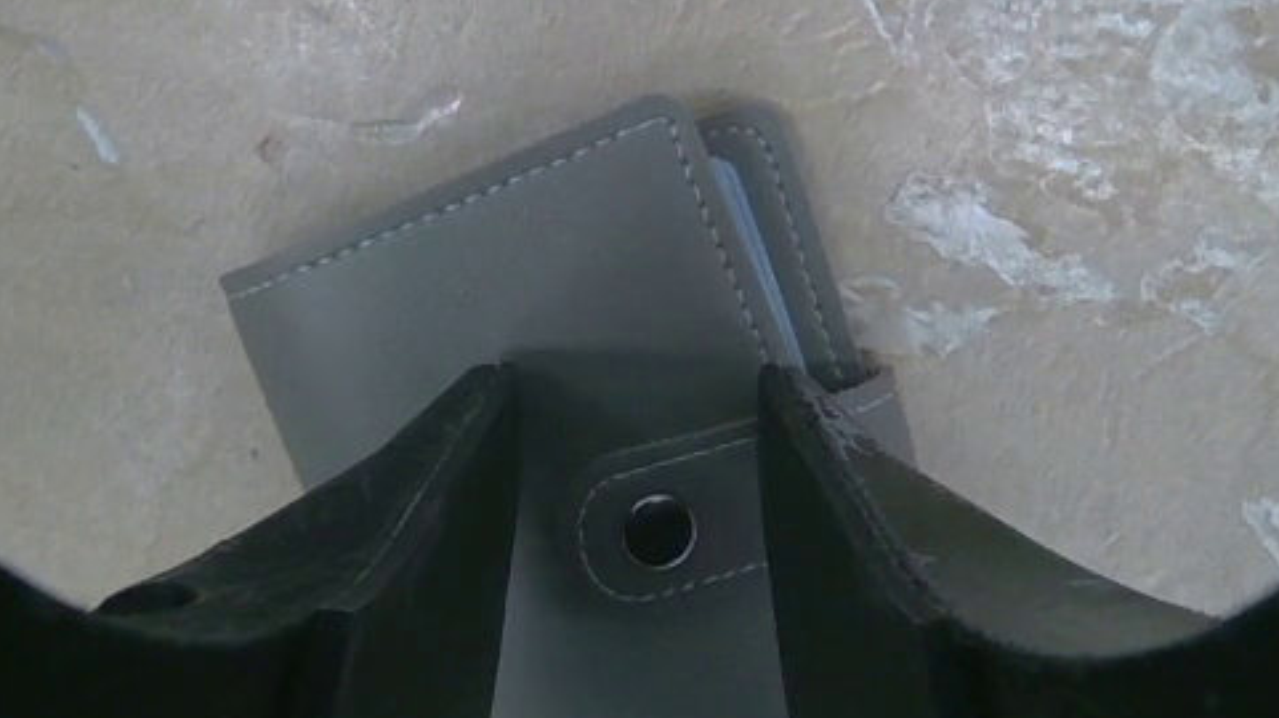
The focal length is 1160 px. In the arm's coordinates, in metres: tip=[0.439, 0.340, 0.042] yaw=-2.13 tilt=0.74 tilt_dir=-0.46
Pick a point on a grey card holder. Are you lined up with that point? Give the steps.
Grey card holder: pixel (610, 264)
Spot straight below the gripper: (637, 403)
Offset right in the picture ≈ -0.003 m
Offset up in the picture ≈ 0.018 m
Picture right, in the arm's axes = (cos(yaw), sin(yaw)) = (cos(-2.13), sin(-2.13)) = (-0.531, -0.848)
Picture up, in the arm's axes = (-sin(yaw), cos(yaw)) = (0.848, -0.531)
Move = offset right · picture right + offset up · picture up = -0.003 · (-0.531, -0.848) + 0.018 · (0.848, -0.531) = (0.017, -0.007) m
New position = tip + move = (0.439, 0.340) + (0.017, -0.007) = (0.456, 0.333) m
Length of the move = √(0.017² + (-0.007)²) = 0.018 m
Lined up (within 0.02 m)? 0.018 < 0.02, so yes
